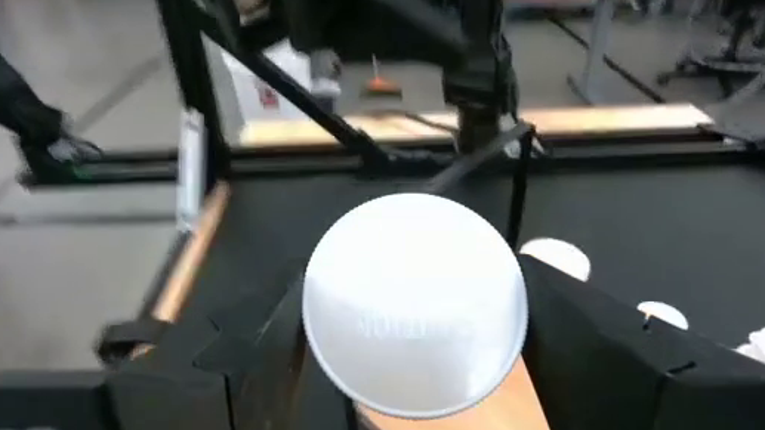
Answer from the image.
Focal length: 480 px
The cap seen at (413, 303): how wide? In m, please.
0.044 m
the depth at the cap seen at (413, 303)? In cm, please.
9.2 cm
